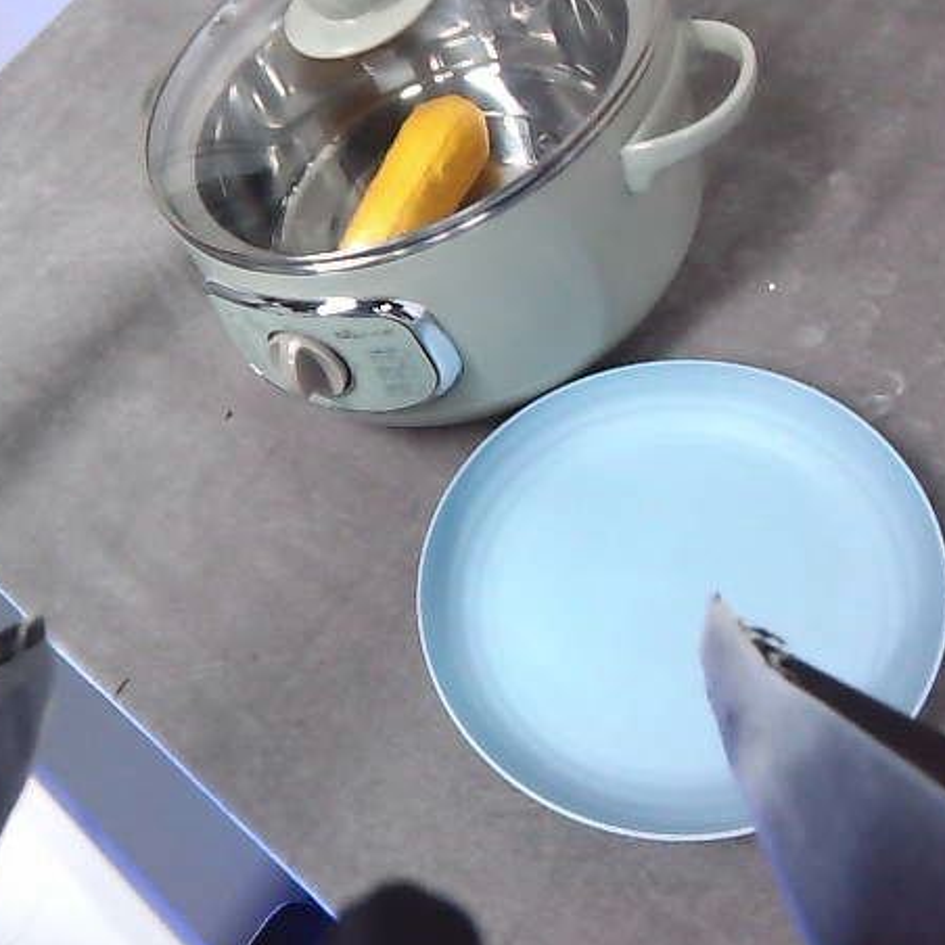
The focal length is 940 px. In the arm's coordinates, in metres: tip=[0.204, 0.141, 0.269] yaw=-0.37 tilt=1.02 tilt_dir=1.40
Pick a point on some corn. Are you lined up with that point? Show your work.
Corn: at (438, 155)
Going straight down, the gripper lands at: (608, 939)
Error right in the picture ≈ -0.026 m
Error up in the picture ≈ 0.328 m
Picture right, in the arm's axes = (cos(yaw), sin(yaw)) = (cos(-0.37), sin(-0.37)) = (0.932, -0.362)
Picture up, in the arm's axes = (-sin(yaw), cos(yaw)) = (0.362, 0.932)
Move = error right × picture right + error up × picture up = -0.026 × (0.932, -0.362) + 0.328 × (0.362, 0.932) = (0.095, 0.315) m
Goal = tip + move = (0.204, 0.141) + (0.095, 0.315) = (0.299, 0.456) m
Distance to move = √(0.095² + 0.315²) = 0.329 m
Lined up (within 0.02 m)? 0.329 ≥ 0.02, so no
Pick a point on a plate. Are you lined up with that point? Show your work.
Plate: at (651, 490)
Going straight down, the gripper lands at: (608, 939)
Error right in the picture ≈ 0.044 m
Error up in the picture ≈ 0.172 m
Picture right, in the arm's axes = (cos(yaw), sin(yaw)) = (cos(-0.37), sin(-0.37)) = (0.932, -0.362)
Picture up, in the arm's axes = (-sin(yaw), cos(yaw)) = (0.362, 0.932)
Move = error right × picture right + error up × picture up = 0.044 × (0.932, -0.362) + 0.172 × (0.362, 0.932) = (0.103, 0.144) m
Goal = tip + move = (0.204, 0.141) + (0.103, 0.144) = (0.307, 0.285) m
Distance to move = √(0.103² + 0.144²) = 0.177 m
Lined up (within 0.02 m)? 0.177 ≥ 0.02, so no
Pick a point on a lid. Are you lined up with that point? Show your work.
Lid: at (270, 134)
Going straight down, the gripper lands at: (608, 939)
Error right in the picture ≈ -0.114 m
Error up in the picture ≈ 0.371 m
Picture right, in the arm's axes = (cos(yaw), sin(yaw)) = (cos(-0.37), sin(-0.37)) = (0.932, -0.362)
Picture up, in the arm's axes = (-sin(yaw), cos(yaw)) = (0.362, 0.932)
Move = error right × picture right + error up × picture up = -0.114 × (0.932, -0.362) + 0.371 × (0.362, 0.932) = (0.028, 0.387) m
Goal = tip + move = (0.204, 0.141) + (0.028, 0.387) = (0.232, 0.528) m
Distance to move = √(0.028² + 0.387²) = 0.388 m
Lined up (within 0.02 m)? 0.388 ≥ 0.02, so no
